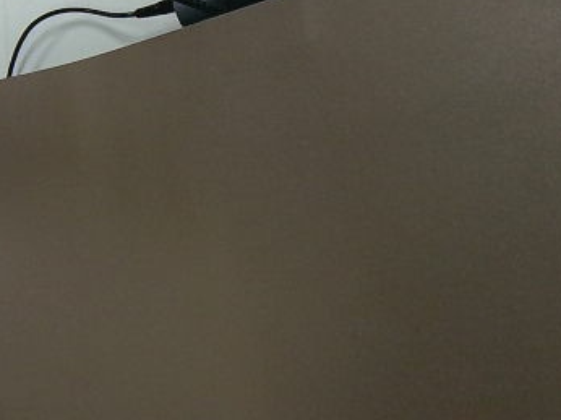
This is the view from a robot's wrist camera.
From the look of it, the surface at <326, 402> is 13.1 inches from the camera.
From the viewpoint of this photo, the surface at <65, 17> is 21.7 inches away.
The surface at <351, 399> sits 13.0 inches from the camera.
Along the camera's viewing axis, the surface at <436, 304> is 12.8 inches out.
The camera's distance to the surface at <552, 394> comes out to 12.0 inches.
The direct distance between the surface at <436, 304> and the surface at <320, 417> works out to 2.8 inches.
